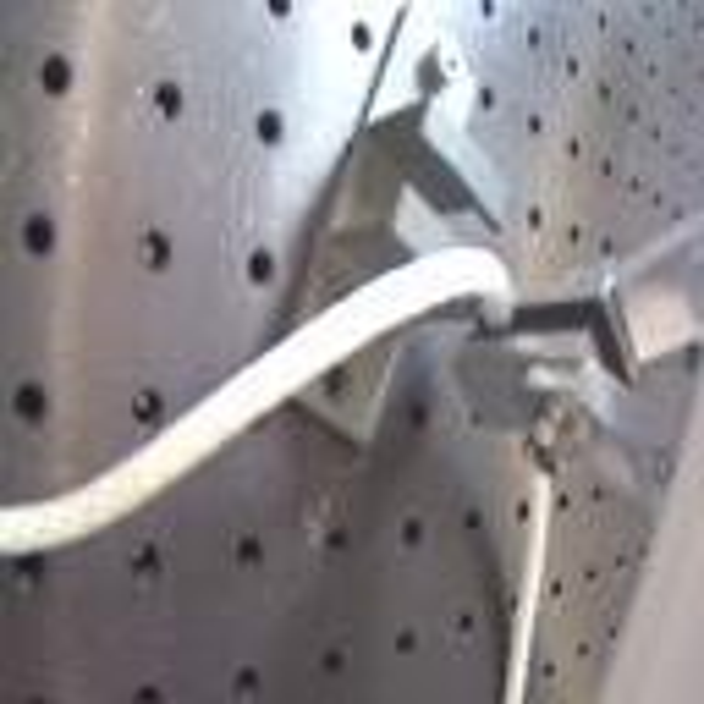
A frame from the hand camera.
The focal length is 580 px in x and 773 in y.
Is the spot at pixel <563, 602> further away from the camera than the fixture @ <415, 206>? Yes.
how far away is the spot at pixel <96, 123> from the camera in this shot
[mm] 103 mm.
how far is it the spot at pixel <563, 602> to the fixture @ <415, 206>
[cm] 14.3 cm.
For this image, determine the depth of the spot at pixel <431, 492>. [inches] 6.3 in.
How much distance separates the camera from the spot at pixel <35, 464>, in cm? 9.8 cm.
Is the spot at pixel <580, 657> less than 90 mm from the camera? No.
